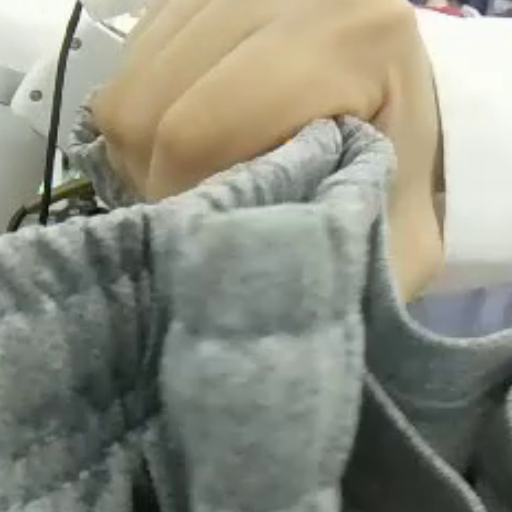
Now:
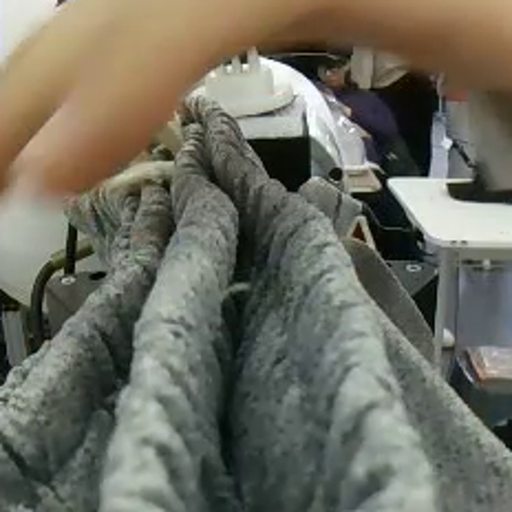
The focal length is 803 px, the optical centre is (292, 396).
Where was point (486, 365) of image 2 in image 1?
hidden
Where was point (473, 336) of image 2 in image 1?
hidden
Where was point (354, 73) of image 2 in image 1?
hidden
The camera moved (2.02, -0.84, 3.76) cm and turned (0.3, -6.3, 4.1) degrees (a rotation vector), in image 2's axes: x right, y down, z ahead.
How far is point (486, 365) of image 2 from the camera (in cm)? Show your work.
Same point in image 1: hidden, so can't triangulate
Depth by eye: about 212.9 cm
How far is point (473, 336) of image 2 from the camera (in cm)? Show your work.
Same point in image 1: hidden, so can't triangulate
Depth by eye: about 335.2 cm
